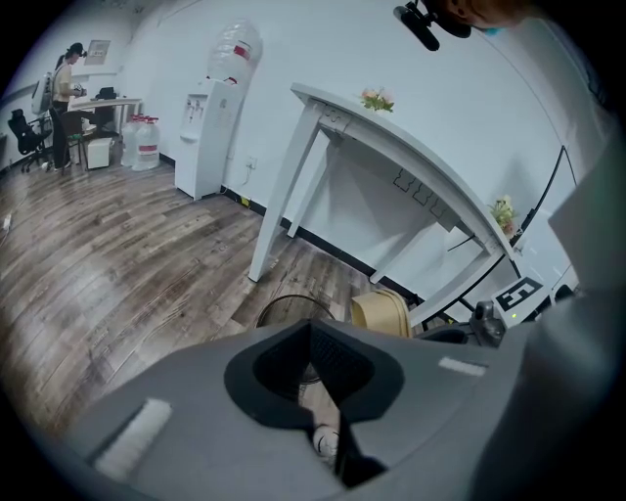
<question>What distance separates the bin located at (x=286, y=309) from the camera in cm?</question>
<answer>about 64.9 cm</answer>
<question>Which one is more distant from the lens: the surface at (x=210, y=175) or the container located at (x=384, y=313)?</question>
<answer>the surface at (x=210, y=175)</answer>
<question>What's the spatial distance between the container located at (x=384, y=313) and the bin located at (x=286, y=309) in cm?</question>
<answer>about 56.7 cm</answer>
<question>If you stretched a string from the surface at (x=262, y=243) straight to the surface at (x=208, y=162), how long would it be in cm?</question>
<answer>about 87.5 cm</answer>
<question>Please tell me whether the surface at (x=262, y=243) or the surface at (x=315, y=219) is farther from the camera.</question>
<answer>the surface at (x=315, y=219)</answer>
